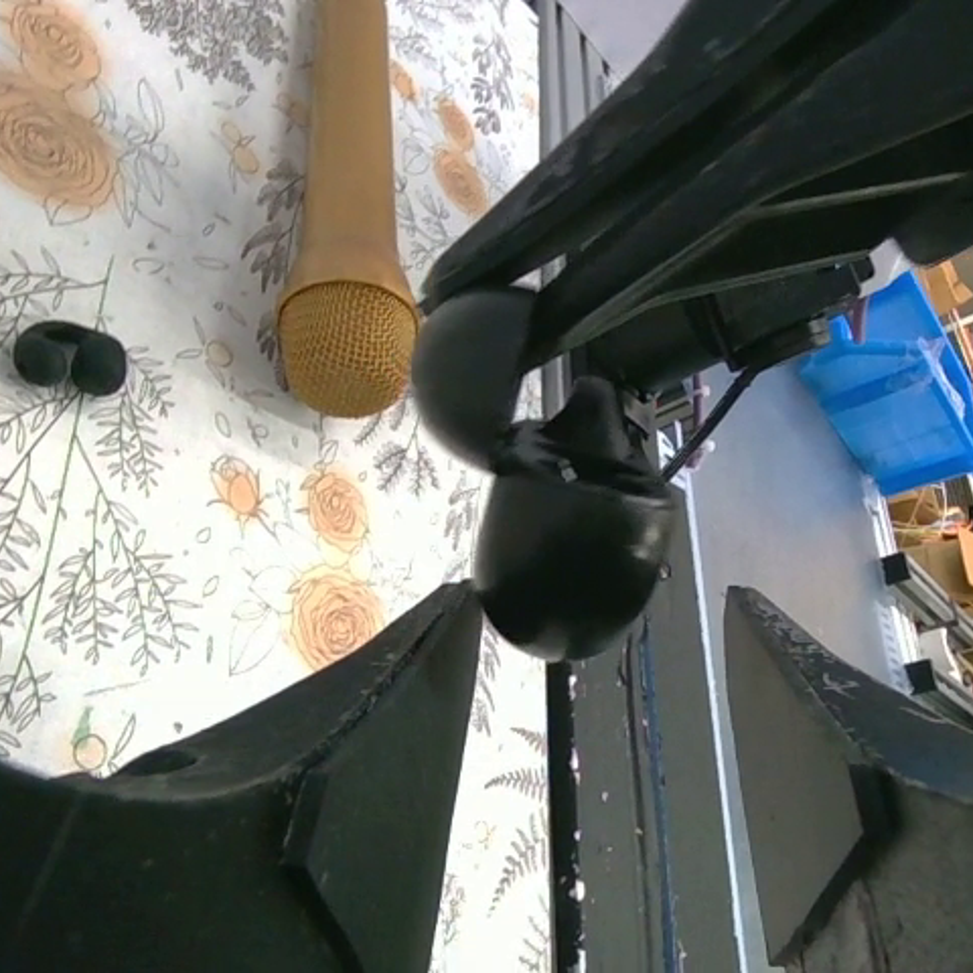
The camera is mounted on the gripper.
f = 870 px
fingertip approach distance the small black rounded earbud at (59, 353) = 0.095m
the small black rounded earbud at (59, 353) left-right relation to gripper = left
